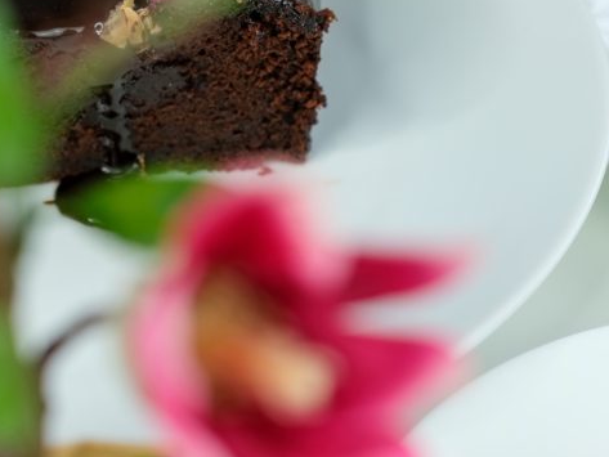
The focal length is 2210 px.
The range from the camera to the blurred green leaf located at [126, 204] is 29.4 cm.
Relative to the camera, the pink flower located at [277, 354] sits at a depth of 27.5 cm.
